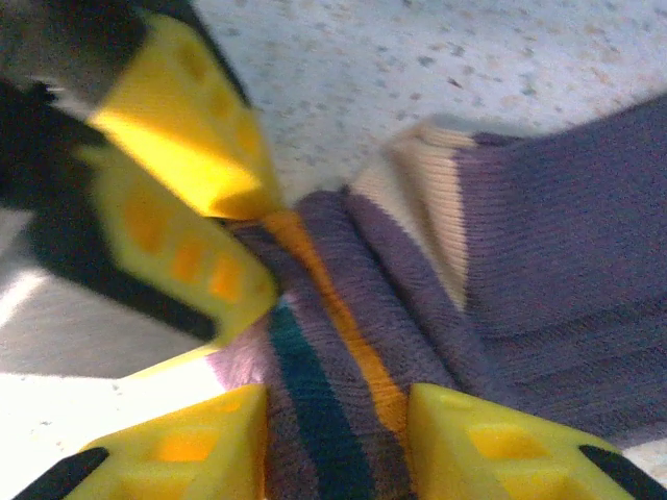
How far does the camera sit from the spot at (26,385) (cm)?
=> 15.4 cm.
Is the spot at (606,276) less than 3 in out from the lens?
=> Nope.
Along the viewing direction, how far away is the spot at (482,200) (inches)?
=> 4.1 in.
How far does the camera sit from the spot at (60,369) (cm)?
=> 8.1 cm.
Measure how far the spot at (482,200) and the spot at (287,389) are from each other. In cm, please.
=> 6.7 cm.
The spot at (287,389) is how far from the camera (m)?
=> 0.091 m.
